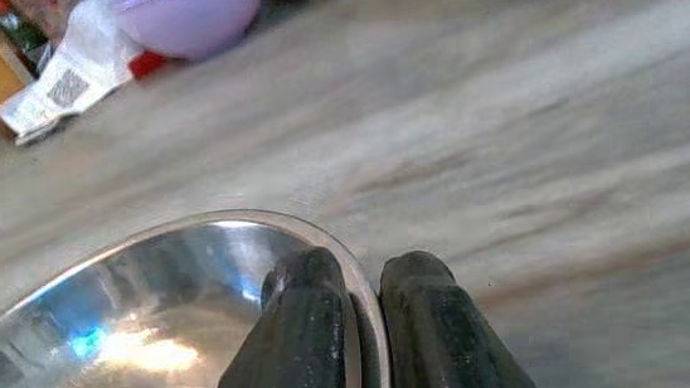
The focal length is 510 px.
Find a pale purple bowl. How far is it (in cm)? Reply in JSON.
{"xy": [185, 10], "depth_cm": 37.7}
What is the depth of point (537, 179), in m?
0.160
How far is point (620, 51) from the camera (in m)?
0.194
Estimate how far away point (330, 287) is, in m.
0.087
